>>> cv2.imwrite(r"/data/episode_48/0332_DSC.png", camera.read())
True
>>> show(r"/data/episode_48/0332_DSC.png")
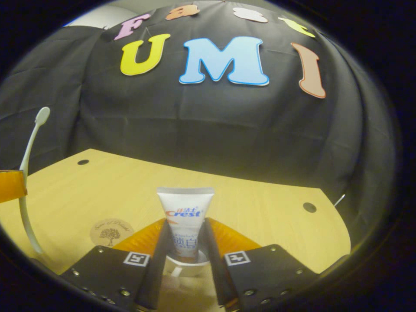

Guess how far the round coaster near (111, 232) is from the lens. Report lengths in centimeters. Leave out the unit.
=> 16.7
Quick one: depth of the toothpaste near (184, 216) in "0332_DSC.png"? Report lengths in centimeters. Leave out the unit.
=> 11.1
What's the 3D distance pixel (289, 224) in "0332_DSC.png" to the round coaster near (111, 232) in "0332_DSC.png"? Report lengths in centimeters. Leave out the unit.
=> 37.8
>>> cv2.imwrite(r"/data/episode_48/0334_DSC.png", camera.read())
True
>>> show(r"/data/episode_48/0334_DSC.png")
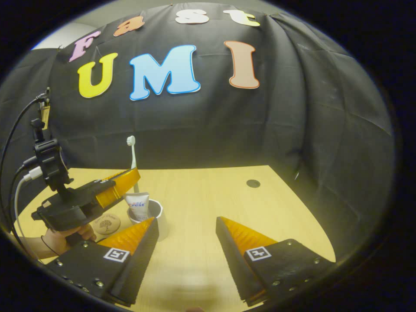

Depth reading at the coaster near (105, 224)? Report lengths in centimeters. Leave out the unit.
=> 25.1
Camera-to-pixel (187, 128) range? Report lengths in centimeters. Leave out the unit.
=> 63.3
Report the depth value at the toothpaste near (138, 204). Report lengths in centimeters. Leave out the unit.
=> 20.0
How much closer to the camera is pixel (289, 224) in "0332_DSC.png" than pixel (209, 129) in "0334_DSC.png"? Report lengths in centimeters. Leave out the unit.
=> 39.0
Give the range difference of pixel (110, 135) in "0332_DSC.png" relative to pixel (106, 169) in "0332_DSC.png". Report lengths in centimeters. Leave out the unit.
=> 25.6
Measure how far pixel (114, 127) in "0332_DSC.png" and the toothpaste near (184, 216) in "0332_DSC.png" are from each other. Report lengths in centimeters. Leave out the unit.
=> 74.9
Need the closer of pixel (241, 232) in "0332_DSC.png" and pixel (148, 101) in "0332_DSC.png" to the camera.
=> pixel (241, 232) in "0332_DSC.png"
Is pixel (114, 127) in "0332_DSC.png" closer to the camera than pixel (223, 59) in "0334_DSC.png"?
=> no
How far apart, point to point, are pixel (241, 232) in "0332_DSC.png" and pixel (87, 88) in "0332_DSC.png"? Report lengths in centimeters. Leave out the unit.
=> 118.7
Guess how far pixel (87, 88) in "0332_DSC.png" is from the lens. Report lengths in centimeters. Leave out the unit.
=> 56.6
